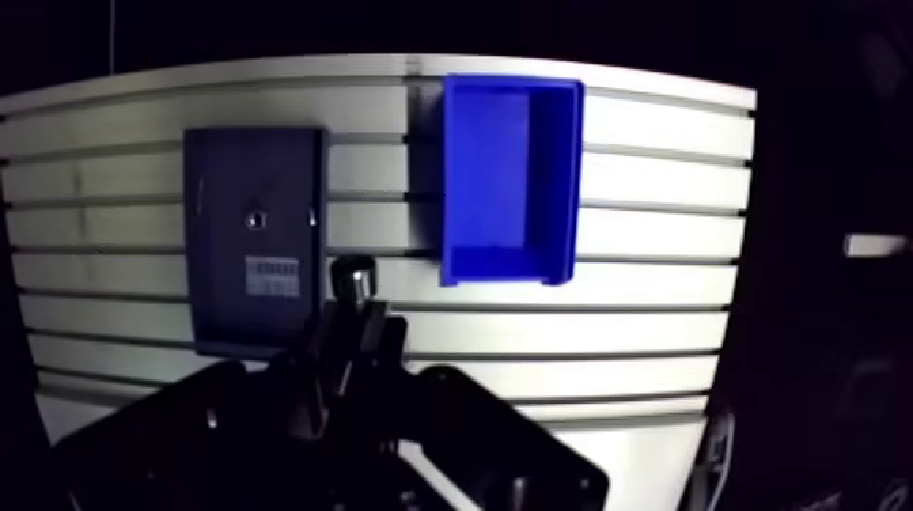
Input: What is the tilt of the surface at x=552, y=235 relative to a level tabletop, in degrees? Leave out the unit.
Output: 82
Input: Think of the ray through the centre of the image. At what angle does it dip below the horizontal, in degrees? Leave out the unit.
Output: 75
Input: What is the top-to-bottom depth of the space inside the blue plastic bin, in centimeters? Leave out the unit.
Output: 7
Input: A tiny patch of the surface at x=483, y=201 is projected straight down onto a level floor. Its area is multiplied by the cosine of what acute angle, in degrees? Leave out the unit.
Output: 1
